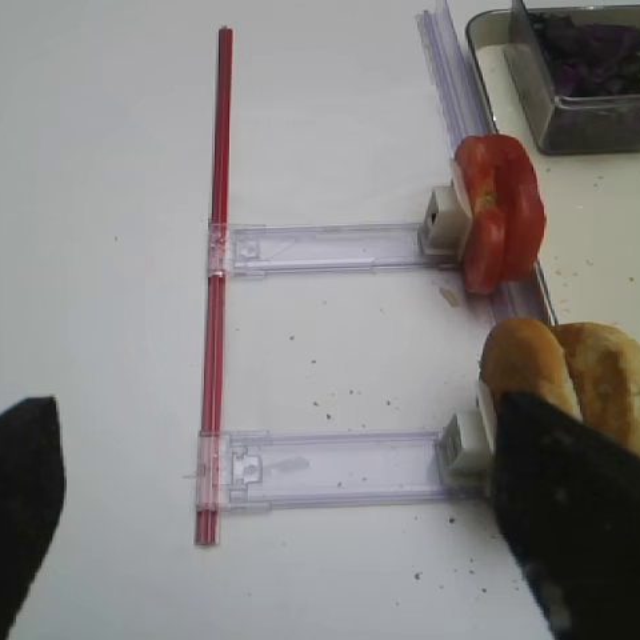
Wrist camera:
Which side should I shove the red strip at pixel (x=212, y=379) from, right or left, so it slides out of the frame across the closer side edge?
right

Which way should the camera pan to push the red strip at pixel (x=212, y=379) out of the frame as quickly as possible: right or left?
right

